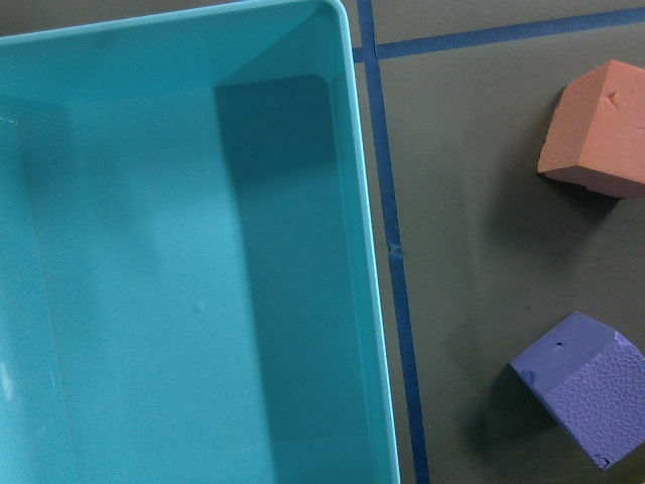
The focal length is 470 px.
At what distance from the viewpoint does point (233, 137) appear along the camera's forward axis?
323 millimetres

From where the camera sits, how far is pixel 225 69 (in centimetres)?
29.1

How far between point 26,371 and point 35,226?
0.10 metres

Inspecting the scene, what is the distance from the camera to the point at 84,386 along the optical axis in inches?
13.48

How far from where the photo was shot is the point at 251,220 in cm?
32.8

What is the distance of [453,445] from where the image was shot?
1.118ft

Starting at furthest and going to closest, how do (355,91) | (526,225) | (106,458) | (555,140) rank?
1. (106,458)
2. (526,225)
3. (555,140)
4. (355,91)

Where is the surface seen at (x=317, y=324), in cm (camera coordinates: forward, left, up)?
(33.4, 0.4, -5.7)

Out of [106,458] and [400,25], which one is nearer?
[400,25]

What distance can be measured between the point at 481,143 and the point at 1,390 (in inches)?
14.06

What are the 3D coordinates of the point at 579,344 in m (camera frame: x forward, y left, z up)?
(0.295, -0.162, -0.063)

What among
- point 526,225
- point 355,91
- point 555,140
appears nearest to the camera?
point 355,91

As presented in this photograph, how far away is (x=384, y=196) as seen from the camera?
0.33 m

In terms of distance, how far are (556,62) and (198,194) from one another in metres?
0.26

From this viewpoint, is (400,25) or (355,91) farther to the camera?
(400,25)

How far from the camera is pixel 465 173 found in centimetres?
32.2

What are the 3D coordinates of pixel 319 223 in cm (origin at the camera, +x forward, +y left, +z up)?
(32.7, 0.2, 1.5)

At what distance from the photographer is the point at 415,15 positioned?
0.31 meters

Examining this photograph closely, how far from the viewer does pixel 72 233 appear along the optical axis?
0.33 m

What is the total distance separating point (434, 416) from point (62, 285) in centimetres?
28.4

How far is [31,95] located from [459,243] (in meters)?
0.29

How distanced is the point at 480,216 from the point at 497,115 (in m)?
0.07
